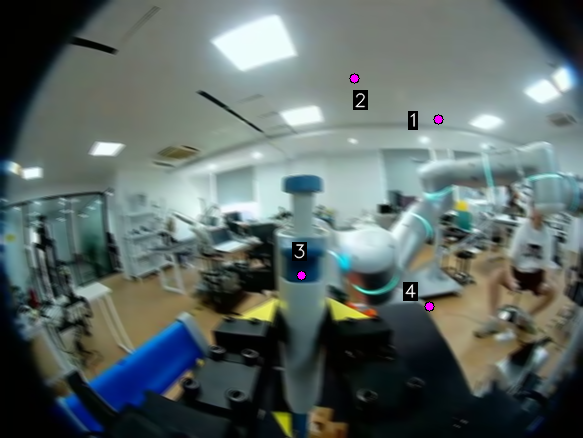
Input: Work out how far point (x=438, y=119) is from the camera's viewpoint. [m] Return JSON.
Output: {"result_m": 2.54}
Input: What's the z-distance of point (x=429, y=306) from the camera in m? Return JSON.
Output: {"result_m": 1.65}
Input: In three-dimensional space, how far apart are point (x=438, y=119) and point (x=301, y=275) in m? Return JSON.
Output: {"result_m": 4.14}
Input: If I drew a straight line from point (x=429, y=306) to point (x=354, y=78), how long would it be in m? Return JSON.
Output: {"result_m": 2.73}
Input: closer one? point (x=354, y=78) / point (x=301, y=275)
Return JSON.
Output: {"result": "point (x=301, y=275)"}
